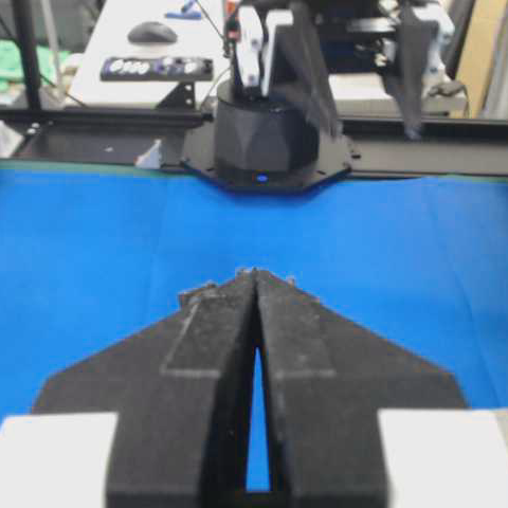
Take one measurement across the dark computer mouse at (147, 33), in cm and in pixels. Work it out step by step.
Real span ≈ 9.2 cm
Edge pixels: (128, 33), (175, 33)
Span in the image = 175 − 128 = 47 px
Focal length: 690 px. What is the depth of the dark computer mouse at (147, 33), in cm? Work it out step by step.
Depth = focal length × real span ÷ span in the image = 690 × 9.2 ÷ 47 = 135.1 cm
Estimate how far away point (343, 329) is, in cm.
10.0
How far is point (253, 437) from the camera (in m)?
0.482
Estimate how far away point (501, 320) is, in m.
0.595
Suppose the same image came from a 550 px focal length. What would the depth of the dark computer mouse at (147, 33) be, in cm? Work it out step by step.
Depth = focal length × real span ÷ span in the image = 550 × 9.2 ÷ 47 = 107.7 cm
